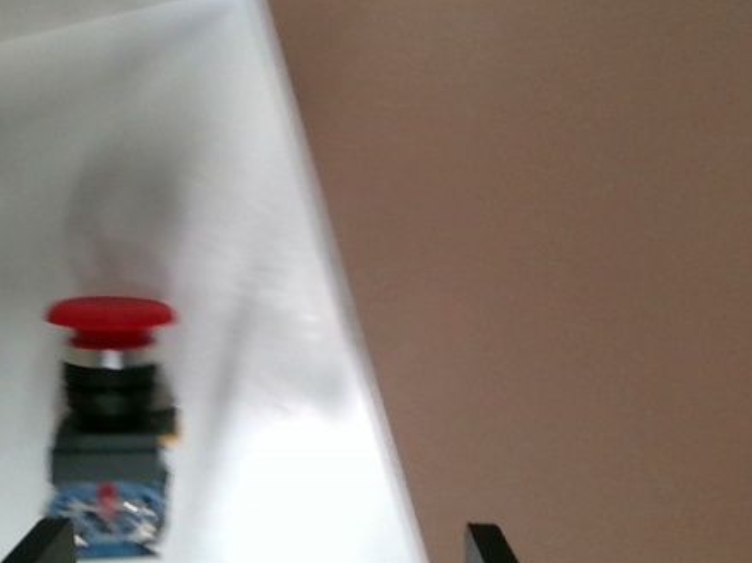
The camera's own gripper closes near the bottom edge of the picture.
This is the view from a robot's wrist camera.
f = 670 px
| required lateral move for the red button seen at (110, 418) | left |
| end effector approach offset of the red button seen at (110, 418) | 6 cm |
